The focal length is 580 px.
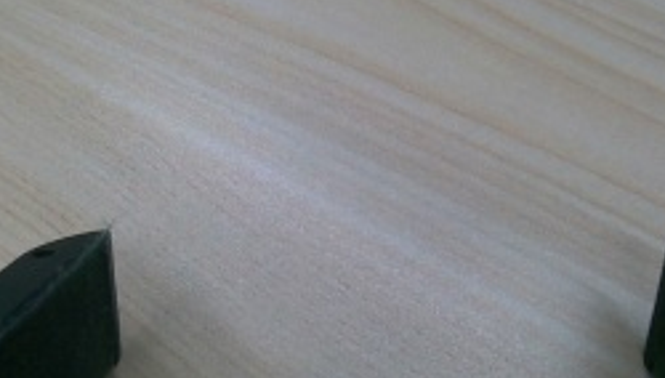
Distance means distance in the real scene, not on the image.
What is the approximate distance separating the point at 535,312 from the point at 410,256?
0.024 meters

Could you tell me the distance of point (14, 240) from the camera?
107 mm

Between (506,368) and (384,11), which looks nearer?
(506,368)

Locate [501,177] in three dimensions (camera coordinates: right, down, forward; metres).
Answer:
(0.034, -0.002, 0.116)

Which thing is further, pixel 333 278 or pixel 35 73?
pixel 35 73

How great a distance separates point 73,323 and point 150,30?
0.274 ft

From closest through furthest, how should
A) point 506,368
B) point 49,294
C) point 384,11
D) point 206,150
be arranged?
point 49,294 < point 506,368 < point 206,150 < point 384,11

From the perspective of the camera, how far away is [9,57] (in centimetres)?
13.0

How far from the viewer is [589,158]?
11.8 cm

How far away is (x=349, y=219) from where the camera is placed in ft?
0.362

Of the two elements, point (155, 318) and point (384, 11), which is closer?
point (155, 318)

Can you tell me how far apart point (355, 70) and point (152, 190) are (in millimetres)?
51

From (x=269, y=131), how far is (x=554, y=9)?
7.5cm

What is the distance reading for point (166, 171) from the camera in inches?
4.54

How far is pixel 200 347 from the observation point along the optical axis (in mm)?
98

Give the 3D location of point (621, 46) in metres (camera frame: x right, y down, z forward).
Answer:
(0.066, -0.032, 0.133)

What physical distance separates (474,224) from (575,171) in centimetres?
2.5

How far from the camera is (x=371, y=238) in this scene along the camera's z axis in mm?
109

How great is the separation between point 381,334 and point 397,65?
0.061 m

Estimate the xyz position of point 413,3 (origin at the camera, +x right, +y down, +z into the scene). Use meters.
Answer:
(0.019, -0.044, 0.139)

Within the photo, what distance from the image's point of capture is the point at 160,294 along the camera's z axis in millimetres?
102

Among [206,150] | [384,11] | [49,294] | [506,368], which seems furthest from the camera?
[384,11]

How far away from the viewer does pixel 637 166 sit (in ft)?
0.384
